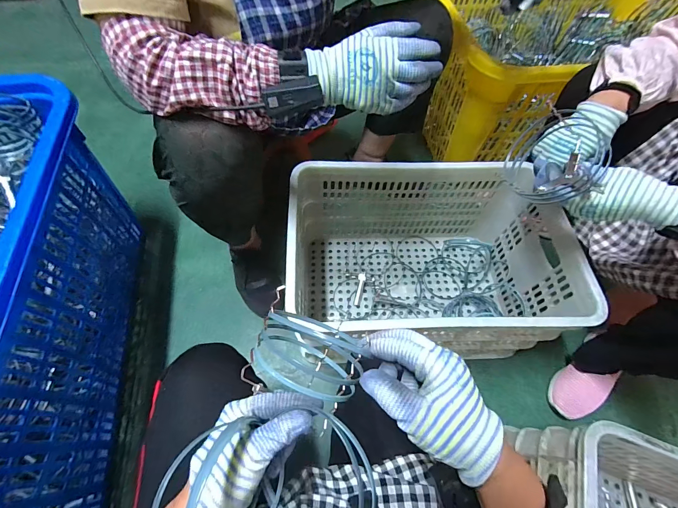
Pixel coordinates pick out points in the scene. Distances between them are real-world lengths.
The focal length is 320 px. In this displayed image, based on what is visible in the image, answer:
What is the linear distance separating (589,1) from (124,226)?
5.115 ft

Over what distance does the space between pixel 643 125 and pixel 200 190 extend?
817 millimetres

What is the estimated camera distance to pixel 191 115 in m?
0.398

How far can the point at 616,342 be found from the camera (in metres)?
0.639

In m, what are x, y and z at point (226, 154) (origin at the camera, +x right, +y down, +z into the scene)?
(-0.146, -0.129, 0.413)

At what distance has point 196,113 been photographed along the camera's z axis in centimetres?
39.8

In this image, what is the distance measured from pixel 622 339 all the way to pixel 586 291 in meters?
0.173

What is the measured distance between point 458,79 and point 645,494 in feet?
3.175

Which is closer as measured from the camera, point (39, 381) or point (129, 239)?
point (39, 381)

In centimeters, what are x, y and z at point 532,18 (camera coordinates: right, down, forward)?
(63.1, -77.2, 104.3)

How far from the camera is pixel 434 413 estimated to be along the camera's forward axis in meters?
0.249

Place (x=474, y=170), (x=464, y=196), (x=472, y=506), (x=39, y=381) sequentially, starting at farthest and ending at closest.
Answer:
1. (x=464, y=196)
2. (x=474, y=170)
3. (x=39, y=381)
4. (x=472, y=506)

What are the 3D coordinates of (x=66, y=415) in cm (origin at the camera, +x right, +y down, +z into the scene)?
(-43.0, 25.5, 50.3)

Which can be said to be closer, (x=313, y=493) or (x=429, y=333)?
(x=313, y=493)

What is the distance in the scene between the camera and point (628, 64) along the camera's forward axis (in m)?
0.505

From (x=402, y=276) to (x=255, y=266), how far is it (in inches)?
14.70

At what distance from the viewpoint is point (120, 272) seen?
73.6cm

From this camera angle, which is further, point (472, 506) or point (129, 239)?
point (129, 239)

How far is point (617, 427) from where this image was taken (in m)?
0.434

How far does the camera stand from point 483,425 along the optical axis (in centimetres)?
25.0

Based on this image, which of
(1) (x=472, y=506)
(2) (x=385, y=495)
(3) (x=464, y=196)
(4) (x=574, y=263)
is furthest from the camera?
(3) (x=464, y=196)

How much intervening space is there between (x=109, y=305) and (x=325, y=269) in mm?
484

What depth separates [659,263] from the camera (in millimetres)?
546
